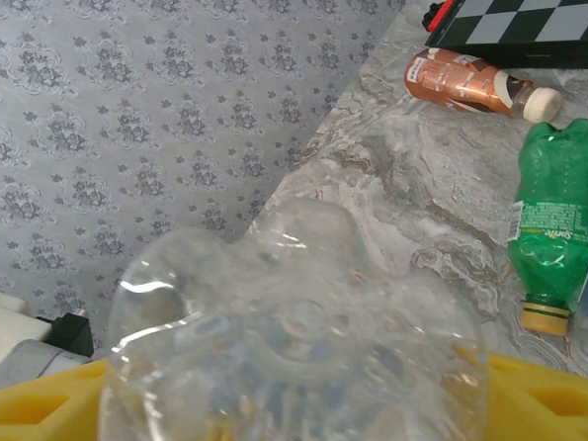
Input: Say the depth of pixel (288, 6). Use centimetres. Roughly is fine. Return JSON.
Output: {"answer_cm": 60}
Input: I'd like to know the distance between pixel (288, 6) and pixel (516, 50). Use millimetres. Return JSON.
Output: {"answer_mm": 352}
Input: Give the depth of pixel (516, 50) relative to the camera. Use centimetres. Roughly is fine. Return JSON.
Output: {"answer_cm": 40}
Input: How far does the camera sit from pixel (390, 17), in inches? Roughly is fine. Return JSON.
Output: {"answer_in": 27}
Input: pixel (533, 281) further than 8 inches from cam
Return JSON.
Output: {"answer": true}
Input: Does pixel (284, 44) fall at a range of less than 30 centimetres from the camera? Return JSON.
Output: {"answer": false}
